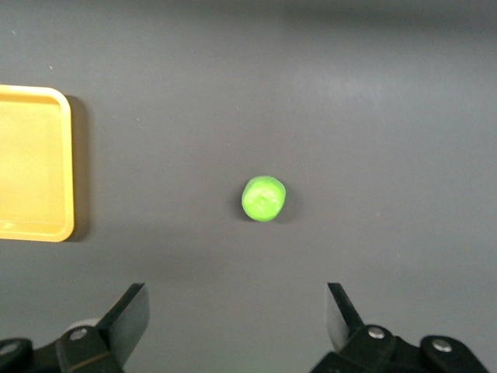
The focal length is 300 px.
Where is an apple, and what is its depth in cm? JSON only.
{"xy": [264, 200], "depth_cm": 46.2}
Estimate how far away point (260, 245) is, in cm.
55.1
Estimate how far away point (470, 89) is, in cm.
50.2
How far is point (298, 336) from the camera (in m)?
0.58
